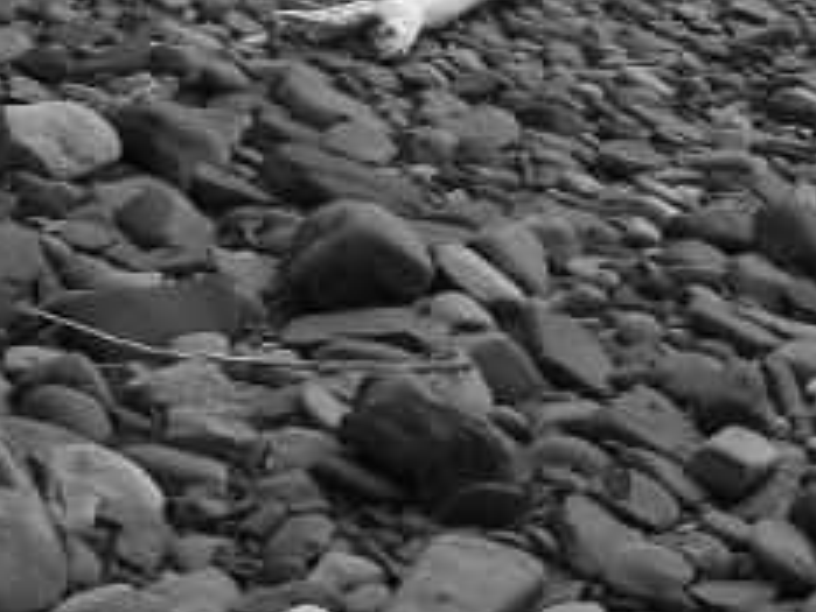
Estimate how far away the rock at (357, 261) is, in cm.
444.5
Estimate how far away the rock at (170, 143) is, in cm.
516.2
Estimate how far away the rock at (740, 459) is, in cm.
393.2
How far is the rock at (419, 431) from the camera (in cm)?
355.5
